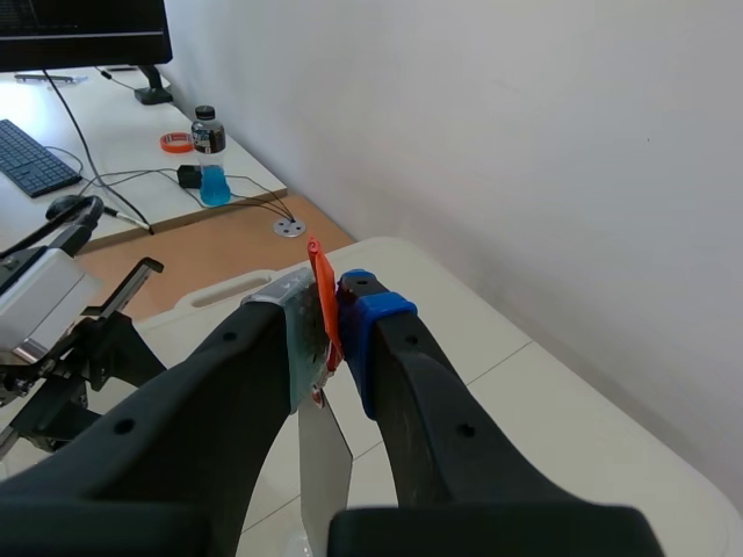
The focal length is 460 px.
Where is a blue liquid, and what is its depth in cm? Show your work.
Position in the image: (215, 190)
Opposite edges: (215, 166), (215, 205)
Span in pixels = 205 − 166 = 39 px
True span ≈ 9.1 cm
Depth = focal length × true span / span in pixels = 460 × 9.1 / 39 = 107.3 cm
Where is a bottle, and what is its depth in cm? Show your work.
Position in the image: (207, 130)
Opposite edges: (205, 106), (218, 205)
Span in pixels = √((218 − 205)² + (205 − 106)²) = 100 px
True span ≈ 22.8 cm
Depth = focal length × true span / span in pixels = 460 × 22.8 / 100 = 104.9 cm
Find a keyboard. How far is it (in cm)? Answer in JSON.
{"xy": [29, 165], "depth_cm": 107.5}
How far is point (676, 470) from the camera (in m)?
0.45
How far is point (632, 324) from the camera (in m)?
0.60
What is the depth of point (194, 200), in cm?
107.8
